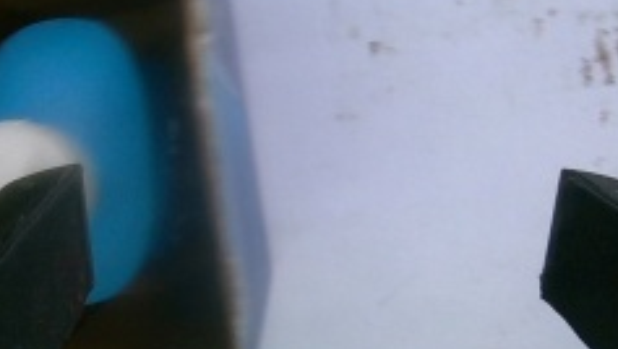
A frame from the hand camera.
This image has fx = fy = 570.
Pixel (x=501, y=134) sits 323 millimeters from the camera.
Pixel (x=345, y=162) lies at roughly 320 millimeters from the camera.
The 3D distance between pixel (x=567, y=134) and pixel (x=533, y=337) comes to 116 millimeters.
The camera depth at pixel (x=462, y=306) is 331 millimeters.
The camera depth at pixel (x=392, y=235) is 325 millimeters.
The distance from the camera to pixel (x=567, y=134) exceeds that to pixel (x=108, y=144) by 177 millimeters.
The camera depth at pixel (x=533, y=337) is 335 millimeters.
